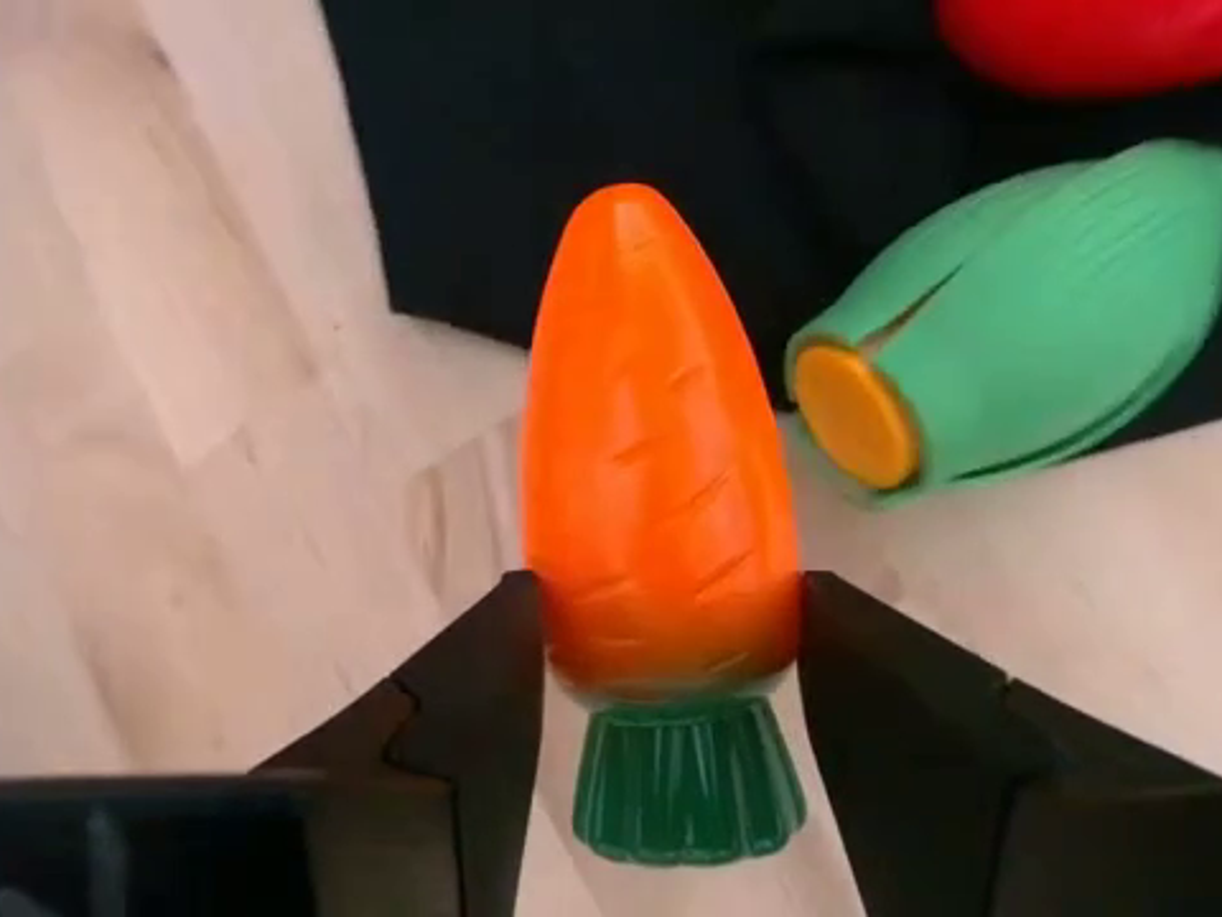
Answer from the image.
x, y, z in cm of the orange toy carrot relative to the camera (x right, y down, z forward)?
(0.6, 0.2, 9.9)
